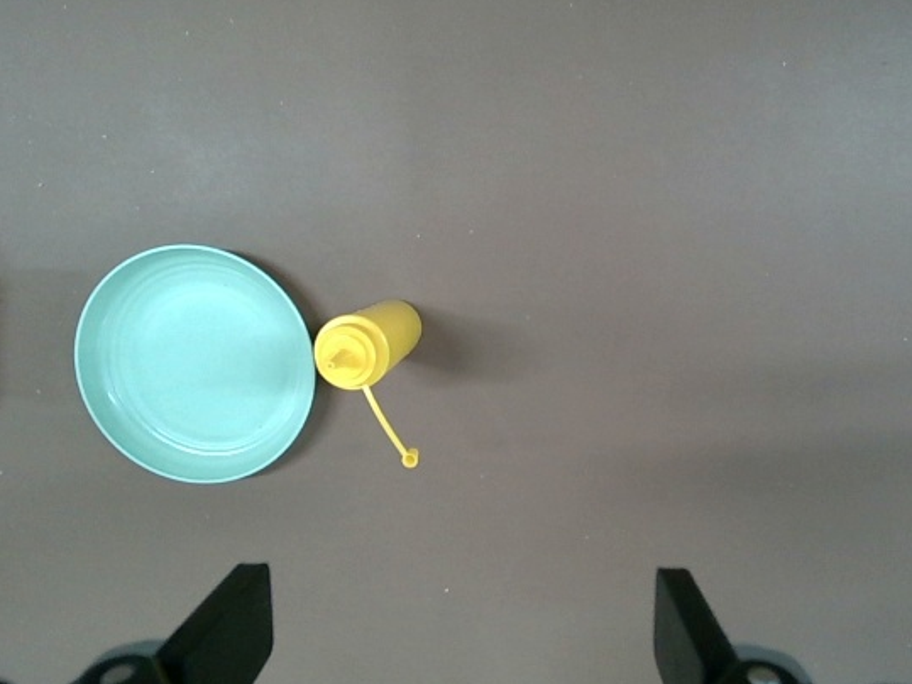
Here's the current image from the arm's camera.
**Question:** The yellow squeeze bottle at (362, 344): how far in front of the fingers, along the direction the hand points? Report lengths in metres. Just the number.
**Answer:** 0.237

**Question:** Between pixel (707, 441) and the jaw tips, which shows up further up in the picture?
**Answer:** pixel (707, 441)

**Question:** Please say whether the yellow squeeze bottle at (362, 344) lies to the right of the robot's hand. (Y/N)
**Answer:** N

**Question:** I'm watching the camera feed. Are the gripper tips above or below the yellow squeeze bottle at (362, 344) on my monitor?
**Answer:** below

